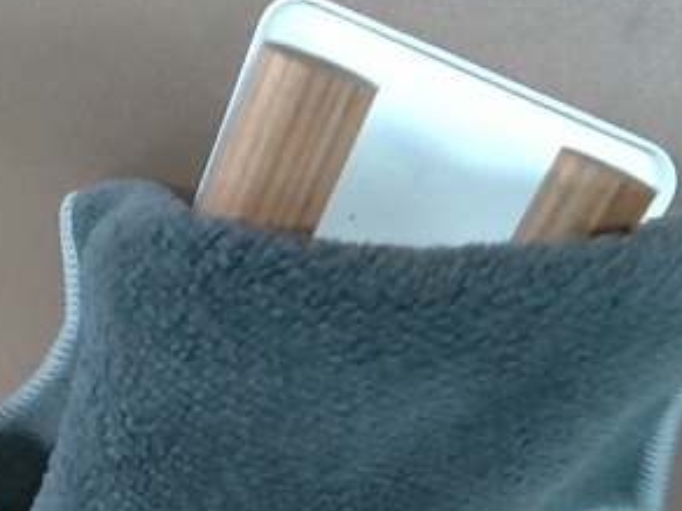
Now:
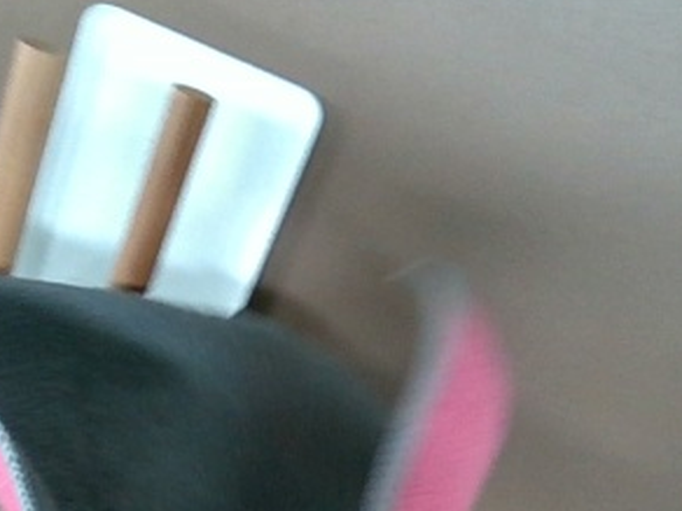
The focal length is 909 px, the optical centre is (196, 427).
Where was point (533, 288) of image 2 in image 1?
out of view
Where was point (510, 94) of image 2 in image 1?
out of view
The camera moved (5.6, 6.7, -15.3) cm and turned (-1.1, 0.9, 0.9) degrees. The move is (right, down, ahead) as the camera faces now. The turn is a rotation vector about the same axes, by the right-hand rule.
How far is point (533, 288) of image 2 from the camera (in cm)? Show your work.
Match in image 1: out of view, so can't triangulate
Estimated depth: about 37.2 cm
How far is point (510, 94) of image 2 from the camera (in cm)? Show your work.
Match in image 1: out of view, so can't triangulate
Estimated depth: about 34.4 cm
